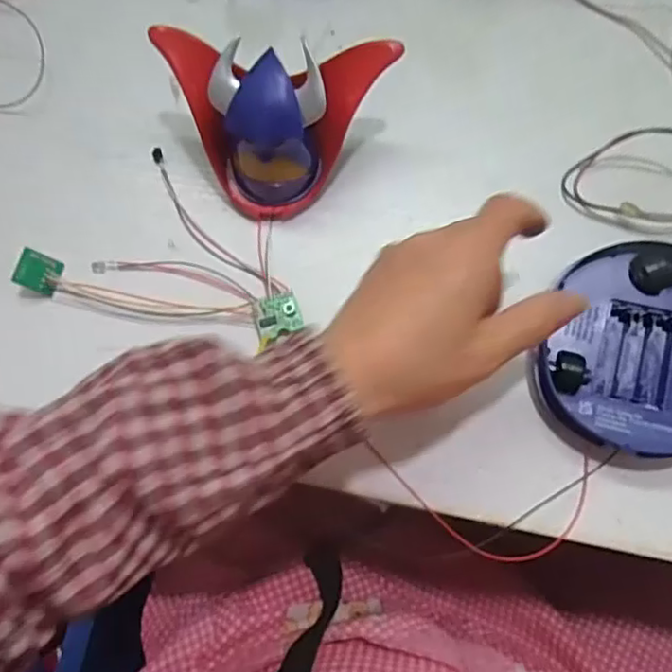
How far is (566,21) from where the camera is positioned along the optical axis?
407 mm

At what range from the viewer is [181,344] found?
0.267 m

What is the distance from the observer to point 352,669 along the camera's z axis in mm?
374

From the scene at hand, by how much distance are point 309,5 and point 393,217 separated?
158mm

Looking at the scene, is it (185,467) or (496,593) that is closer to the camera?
(185,467)

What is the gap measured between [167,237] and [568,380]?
0.243 m

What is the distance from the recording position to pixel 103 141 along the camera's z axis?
1.296 feet

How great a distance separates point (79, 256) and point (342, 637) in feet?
0.941

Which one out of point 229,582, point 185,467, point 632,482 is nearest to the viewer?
point 185,467

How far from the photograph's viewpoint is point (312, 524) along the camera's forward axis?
0.521 metres

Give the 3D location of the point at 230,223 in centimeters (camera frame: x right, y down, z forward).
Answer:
(-6.3, -6.7, 38.1)

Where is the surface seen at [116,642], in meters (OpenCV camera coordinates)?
(-0.192, 0.269, 0.557)

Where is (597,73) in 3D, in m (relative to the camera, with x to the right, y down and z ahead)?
(0.164, -0.165, 0.399)

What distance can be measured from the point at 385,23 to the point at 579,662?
0.468m

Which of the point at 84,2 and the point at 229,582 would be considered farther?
the point at 229,582

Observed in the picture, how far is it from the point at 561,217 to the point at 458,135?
79 mm

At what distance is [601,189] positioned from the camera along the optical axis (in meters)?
0.379

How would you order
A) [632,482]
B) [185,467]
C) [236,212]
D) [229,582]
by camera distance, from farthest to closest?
[229,582], [236,212], [632,482], [185,467]

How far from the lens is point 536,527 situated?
0.336 m

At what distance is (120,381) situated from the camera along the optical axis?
9.75 inches

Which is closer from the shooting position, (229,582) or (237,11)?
(237,11)

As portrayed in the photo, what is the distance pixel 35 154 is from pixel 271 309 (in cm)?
18.4

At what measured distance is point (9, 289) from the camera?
14.78 inches
